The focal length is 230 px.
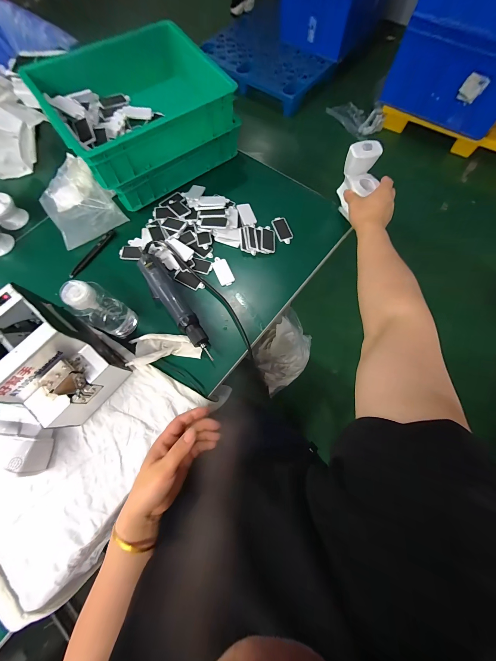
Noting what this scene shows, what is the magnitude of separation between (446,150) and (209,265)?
6.153ft

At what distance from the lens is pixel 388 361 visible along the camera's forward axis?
26.1 centimetres

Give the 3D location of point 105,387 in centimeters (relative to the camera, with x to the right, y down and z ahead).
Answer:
(-25.5, 10.1, 41.7)

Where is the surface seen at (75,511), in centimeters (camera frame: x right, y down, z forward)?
(-27.6, 28.9, 37.2)

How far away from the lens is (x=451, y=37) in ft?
3.718

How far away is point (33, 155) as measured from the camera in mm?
608

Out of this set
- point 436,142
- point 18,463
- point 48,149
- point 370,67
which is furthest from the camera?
point 370,67

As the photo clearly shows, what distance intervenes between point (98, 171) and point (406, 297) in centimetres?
56.7

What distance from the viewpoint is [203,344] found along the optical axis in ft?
1.425

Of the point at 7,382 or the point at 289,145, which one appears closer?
the point at 7,382

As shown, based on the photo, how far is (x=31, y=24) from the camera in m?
0.859

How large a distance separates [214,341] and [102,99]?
2.015 feet

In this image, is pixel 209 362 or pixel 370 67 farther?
pixel 370 67

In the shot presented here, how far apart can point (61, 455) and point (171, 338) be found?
0.268 m

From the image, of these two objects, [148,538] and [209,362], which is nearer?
[148,538]

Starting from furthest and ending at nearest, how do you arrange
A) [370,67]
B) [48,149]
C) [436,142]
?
1. [370,67]
2. [436,142]
3. [48,149]

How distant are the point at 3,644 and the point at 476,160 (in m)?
2.478

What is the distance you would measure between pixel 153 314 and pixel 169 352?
98 mm

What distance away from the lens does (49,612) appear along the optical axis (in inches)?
13.95

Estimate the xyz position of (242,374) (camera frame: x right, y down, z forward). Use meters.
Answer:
(-0.024, 0.195, 1.044)

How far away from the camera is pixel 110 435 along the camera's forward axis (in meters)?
0.409

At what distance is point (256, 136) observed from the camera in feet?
6.626

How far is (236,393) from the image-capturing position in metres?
1.037
